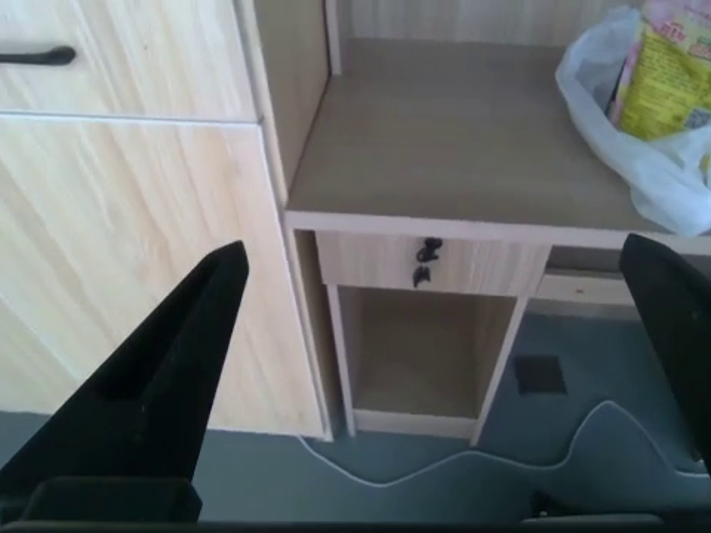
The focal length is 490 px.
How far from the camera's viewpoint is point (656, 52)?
20.53 inches

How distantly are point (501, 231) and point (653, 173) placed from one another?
179mm

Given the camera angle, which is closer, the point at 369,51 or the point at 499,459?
the point at 369,51

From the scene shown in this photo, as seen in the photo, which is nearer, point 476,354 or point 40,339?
point 40,339

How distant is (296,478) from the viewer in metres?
1.010

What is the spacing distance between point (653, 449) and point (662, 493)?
3.60 inches

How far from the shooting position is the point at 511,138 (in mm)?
648

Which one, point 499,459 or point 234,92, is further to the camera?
point 499,459

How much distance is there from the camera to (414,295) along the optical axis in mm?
1149

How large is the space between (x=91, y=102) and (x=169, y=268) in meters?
0.232

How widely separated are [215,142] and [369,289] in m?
0.694

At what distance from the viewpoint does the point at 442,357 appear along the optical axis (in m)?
1.052

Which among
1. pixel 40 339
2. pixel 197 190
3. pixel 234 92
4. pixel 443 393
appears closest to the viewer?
pixel 234 92

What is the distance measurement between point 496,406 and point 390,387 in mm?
272

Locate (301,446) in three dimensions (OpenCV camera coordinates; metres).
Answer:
(-0.117, 0.392, 1.052)

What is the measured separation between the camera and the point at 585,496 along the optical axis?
0.966 metres

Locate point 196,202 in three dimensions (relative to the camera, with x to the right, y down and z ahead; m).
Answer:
(-0.181, -0.073, 0.567)

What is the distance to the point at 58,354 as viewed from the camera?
0.846 meters

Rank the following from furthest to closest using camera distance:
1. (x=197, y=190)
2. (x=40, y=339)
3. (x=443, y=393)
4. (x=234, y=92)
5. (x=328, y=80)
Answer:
(x=443, y=393) > (x=40, y=339) > (x=328, y=80) > (x=197, y=190) > (x=234, y=92)

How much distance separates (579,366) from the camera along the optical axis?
1141 mm

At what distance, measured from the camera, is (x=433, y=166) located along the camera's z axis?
0.612 metres

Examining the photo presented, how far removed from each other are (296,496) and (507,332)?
1.873ft

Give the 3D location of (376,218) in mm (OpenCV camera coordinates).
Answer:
(25, -54, 557)
